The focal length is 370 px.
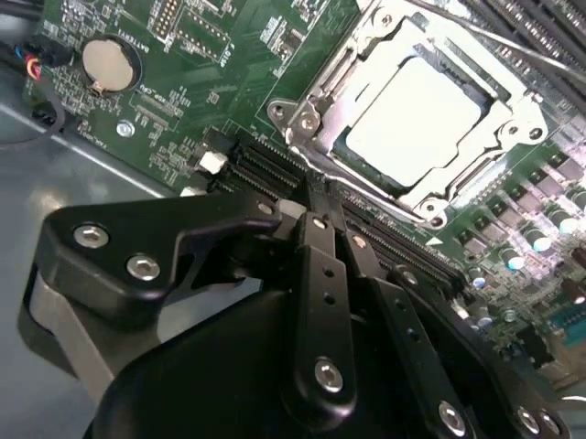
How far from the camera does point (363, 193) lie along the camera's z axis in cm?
17.1

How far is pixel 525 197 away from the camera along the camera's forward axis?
0.162 metres

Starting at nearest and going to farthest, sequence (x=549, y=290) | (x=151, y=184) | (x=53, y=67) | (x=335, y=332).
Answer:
1. (x=335, y=332)
2. (x=53, y=67)
3. (x=151, y=184)
4. (x=549, y=290)

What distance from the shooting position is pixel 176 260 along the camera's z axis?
0.076 m

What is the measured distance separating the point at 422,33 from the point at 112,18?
0.384ft

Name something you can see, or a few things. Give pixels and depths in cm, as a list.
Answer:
- green board [221,82]: 14.9 cm
- chip [417,113]: 14.3 cm

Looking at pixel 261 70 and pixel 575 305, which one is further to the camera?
pixel 575 305

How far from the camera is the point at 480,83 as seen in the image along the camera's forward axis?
13.7 centimetres

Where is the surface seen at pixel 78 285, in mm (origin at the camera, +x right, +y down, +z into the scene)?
(-39, 12, 65)

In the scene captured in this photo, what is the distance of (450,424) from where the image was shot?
63mm

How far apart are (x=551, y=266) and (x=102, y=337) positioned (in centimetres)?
21.2

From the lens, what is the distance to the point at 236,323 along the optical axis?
0.239 ft

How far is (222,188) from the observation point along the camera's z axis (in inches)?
6.71

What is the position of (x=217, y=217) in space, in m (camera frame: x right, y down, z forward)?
(-0.019, 0.000, 0.095)

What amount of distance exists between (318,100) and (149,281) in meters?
0.105

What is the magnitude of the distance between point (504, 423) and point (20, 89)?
0.214 meters

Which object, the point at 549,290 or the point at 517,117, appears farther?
the point at 549,290

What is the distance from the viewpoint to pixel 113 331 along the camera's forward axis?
0.066 metres
